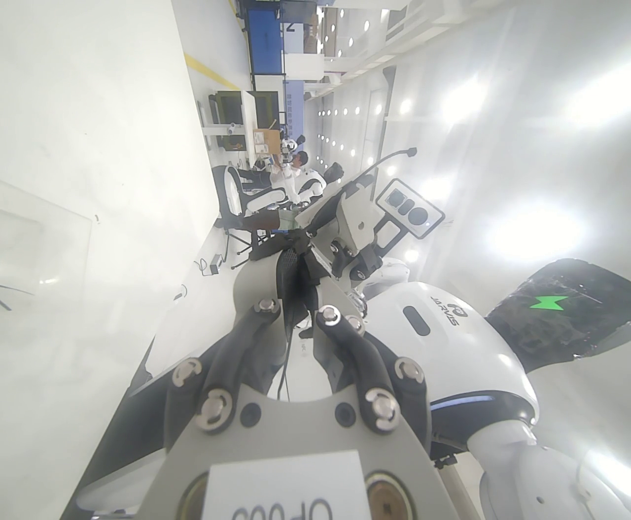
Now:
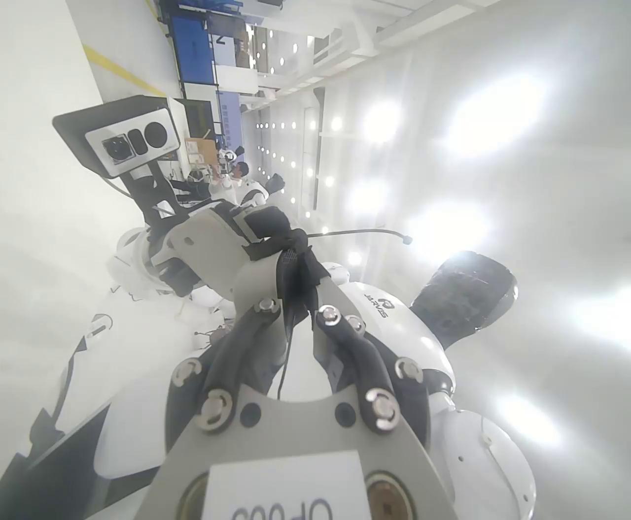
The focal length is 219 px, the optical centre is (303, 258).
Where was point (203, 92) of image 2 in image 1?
[271, 83]
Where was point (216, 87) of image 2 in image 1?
[283, 77]
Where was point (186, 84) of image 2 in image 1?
[256, 77]
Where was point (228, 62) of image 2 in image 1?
[296, 49]
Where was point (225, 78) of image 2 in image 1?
[292, 66]
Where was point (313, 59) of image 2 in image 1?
[386, 36]
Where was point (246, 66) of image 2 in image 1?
[313, 51]
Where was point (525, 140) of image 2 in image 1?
out of view
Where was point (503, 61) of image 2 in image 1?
out of view
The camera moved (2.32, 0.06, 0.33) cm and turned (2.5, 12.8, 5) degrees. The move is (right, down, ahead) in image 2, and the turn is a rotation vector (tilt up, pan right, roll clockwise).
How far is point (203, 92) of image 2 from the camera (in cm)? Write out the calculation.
In image 1: (271, 83)
Lens distortion: small
Corrected for the turn = (271, 83) rotated by (-2.5, -12.8, -5) degrees = (205, 93)
Shift in x = 205 − 203 = 2 px, too small to triangulate
Depth by eye ≈ 450.4 cm
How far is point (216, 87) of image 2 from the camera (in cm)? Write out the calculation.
In image 1: (283, 77)
Lens distortion: small
Corrected for the turn = (283, 77) rotated by (-2.5, -12.8, -5) degrees = (217, 88)
Shift in x = 217 − 216 = 1 px, too small to triangulate
Depth by eye ≈ 462.1 cm
